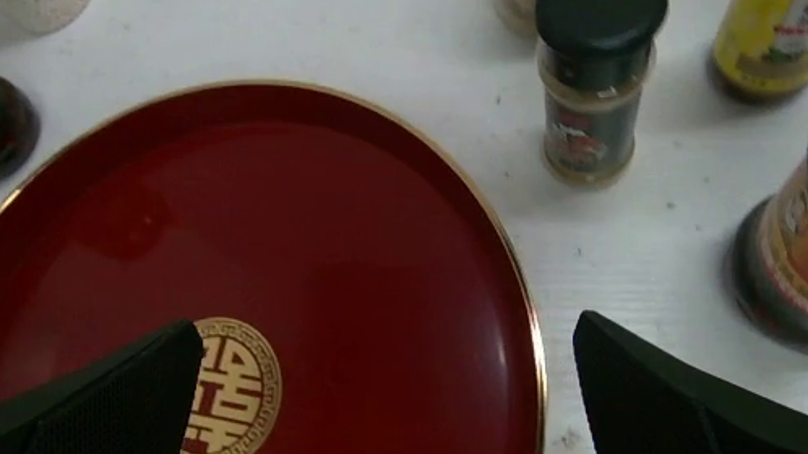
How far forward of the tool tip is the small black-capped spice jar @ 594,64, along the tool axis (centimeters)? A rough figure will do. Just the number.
9
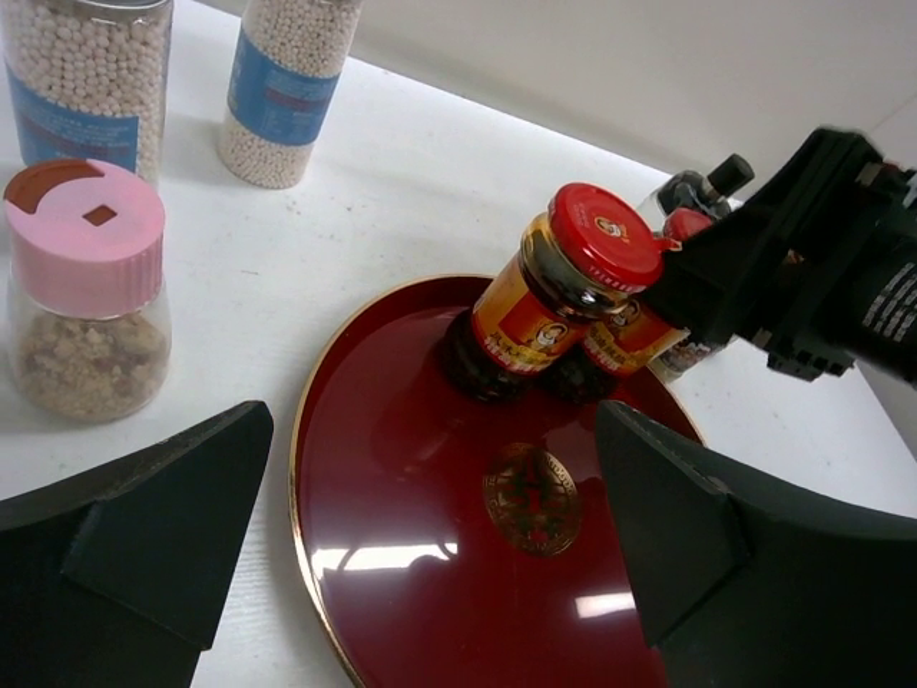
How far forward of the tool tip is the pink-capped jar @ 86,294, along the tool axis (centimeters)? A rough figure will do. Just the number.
5
